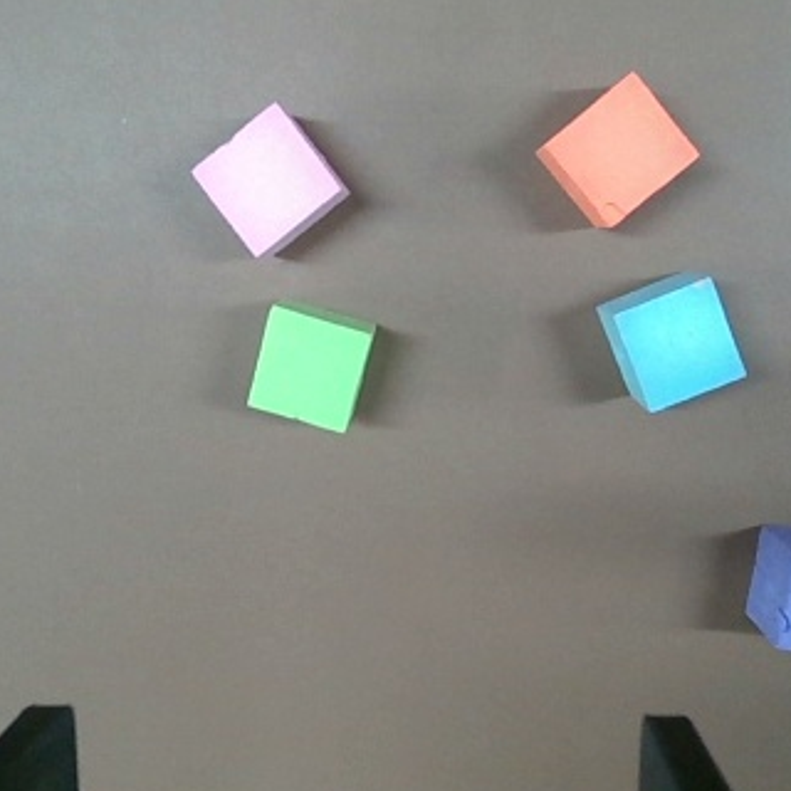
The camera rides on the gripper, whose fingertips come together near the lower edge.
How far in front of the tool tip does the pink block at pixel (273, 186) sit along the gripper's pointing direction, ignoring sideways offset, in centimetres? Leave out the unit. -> 39.0
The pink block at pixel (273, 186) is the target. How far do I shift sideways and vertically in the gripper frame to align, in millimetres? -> 74 left, then 150 up
